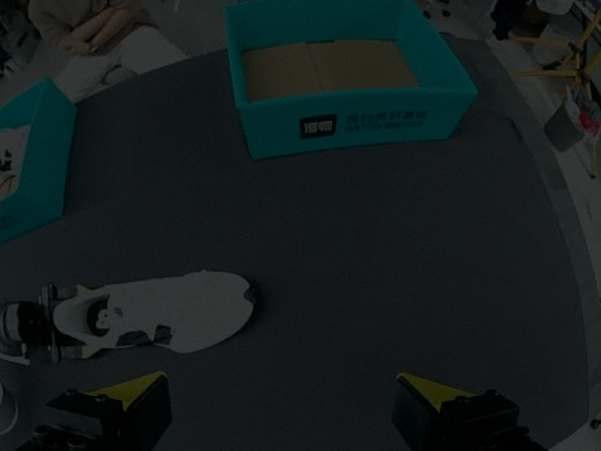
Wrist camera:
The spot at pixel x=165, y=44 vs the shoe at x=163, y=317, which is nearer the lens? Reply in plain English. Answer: Looking at the spot at pixel x=165, y=44 and the shoe at x=163, y=317, what sits nearer the lens is the shoe at x=163, y=317.
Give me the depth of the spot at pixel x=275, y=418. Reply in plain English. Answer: The depth of the spot at pixel x=275, y=418 is 388 mm.
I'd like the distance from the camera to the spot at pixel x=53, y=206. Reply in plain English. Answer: As far as I can tell, the spot at pixel x=53, y=206 is 464 mm from the camera.
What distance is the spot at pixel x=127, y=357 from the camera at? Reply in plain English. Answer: The camera is separated from the spot at pixel x=127, y=357 by 412 mm.
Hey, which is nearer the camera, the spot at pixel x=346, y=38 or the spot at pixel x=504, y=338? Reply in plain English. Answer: When the spot at pixel x=346, y=38 and the spot at pixel x=504, y=338 are compared by distance to the camera, the closer is the spot at pixel x=504, y=338.
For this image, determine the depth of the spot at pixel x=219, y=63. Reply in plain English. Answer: The range from the camera to the spot at pixel x=219, y=63 is 605 mm.
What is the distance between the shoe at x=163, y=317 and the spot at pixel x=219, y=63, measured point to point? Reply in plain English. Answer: A string stretched from the shoe at x=163, y=317 to the spot at pixel x=219, y=63 would measure 532 mm.
